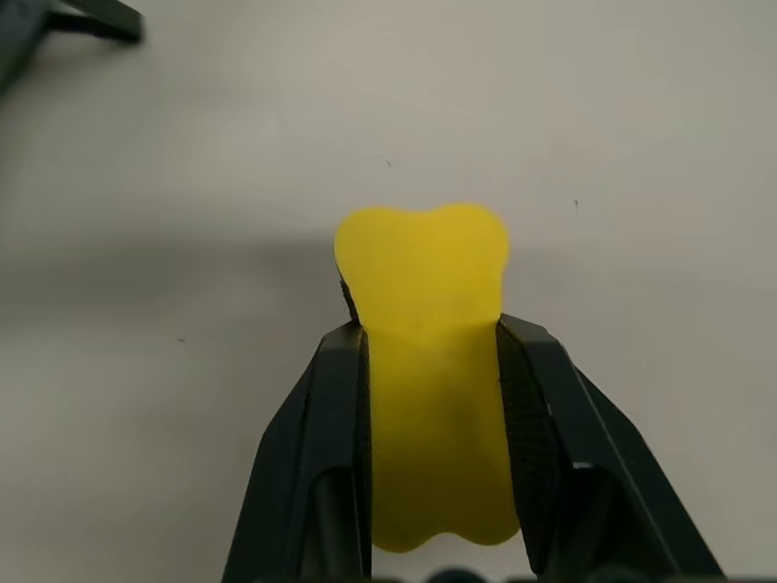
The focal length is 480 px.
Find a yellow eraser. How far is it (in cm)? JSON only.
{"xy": [427, 366], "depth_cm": 9.2}
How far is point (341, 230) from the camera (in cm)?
10.4
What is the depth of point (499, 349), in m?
0.093
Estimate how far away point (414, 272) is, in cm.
10.0
